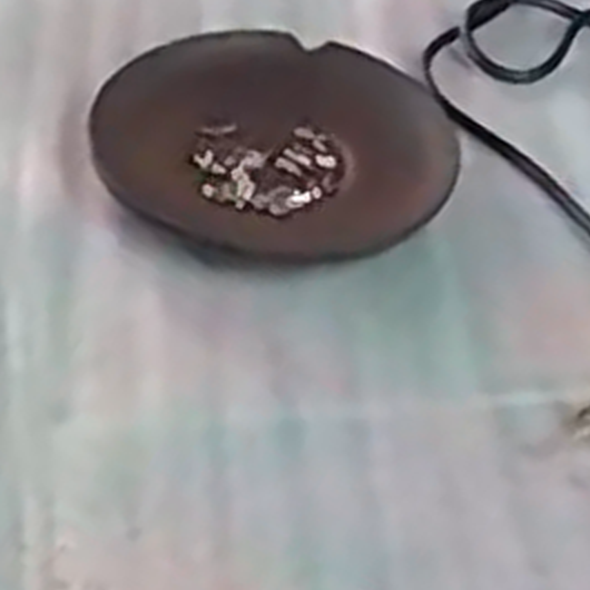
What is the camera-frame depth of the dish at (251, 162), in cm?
48.3
